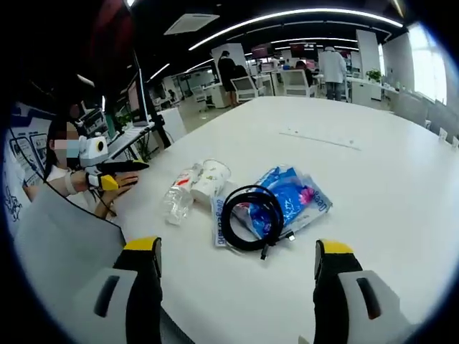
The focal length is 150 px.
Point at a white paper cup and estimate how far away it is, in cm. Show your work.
Position in the image: (216, 175)
Edge pixels: (200, 202), (220, 162)
Apparent size = √((220 − 200)² + (202 − 162)²) = 45 px
Real size ≈ 9.8 cm
Depth = focal length × real size ÷ apparent size = 150 × 9.8 ÷ 45 = 32.7 cm
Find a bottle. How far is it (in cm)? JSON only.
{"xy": [177, 201], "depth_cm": 29.0}
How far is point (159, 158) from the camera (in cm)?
58.9
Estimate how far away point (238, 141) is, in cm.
52.5
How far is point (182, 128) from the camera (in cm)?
202.2
